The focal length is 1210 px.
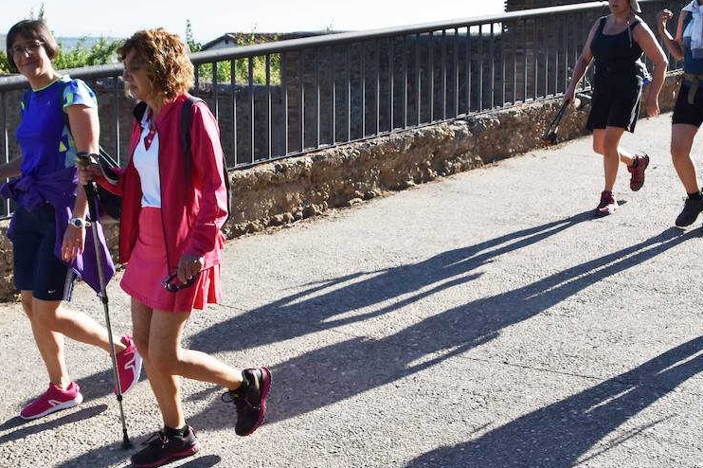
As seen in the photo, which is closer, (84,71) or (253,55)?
(84,71)

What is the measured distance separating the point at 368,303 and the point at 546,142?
17.9 ft

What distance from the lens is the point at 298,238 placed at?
8566 mm

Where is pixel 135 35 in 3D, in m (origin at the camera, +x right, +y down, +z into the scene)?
(-0.81, -0.74, 4.47)

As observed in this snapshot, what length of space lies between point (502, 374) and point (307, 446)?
1232 mm

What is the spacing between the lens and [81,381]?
19.0 ft

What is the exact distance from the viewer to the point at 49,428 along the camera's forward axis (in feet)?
17.1

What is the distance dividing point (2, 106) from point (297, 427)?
292cm

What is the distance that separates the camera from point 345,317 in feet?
22.0

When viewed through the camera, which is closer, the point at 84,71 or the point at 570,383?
the point at 570,383

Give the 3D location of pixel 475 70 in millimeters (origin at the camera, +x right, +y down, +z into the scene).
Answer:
(1130, -1495, 11000)

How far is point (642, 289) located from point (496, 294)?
2.83 ft

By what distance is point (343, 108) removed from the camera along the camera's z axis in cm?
980

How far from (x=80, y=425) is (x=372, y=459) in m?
1.33

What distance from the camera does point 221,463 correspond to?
4836 millimetres

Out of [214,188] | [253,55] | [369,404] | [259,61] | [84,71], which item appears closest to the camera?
[214,188]

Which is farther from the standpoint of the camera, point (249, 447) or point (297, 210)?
point (297, 210)

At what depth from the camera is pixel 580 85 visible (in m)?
12.6

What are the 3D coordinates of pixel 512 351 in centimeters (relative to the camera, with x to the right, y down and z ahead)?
(81, 59, 611)

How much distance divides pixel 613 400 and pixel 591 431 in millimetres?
399

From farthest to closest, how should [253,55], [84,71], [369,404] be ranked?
[253,55] → [84,71] → [369,404]

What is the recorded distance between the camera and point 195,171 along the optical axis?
448 centimetres

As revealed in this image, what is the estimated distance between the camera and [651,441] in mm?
4973
